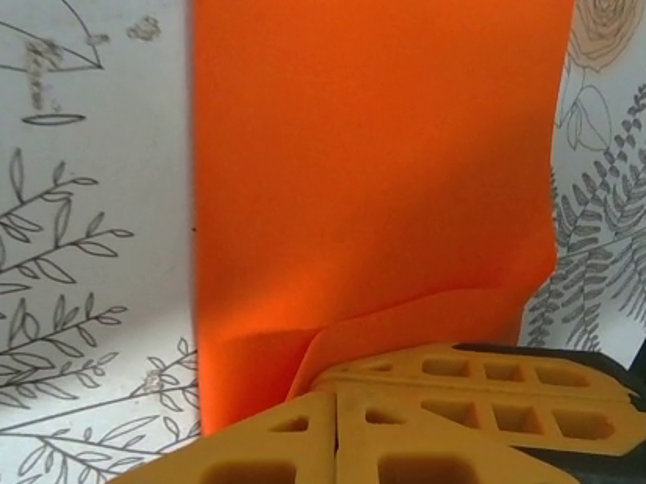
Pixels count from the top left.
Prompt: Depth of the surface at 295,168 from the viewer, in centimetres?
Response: approx. 10.9 centimetres

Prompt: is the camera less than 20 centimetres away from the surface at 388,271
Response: yes

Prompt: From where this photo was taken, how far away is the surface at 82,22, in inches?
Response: approx. 3.2 inches

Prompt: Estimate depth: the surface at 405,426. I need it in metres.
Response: approx. 0.080 metres

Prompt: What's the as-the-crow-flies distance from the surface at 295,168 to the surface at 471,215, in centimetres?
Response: approx. 5.2 centimetres

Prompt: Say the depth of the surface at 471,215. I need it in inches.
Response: approx. 5.6 inches

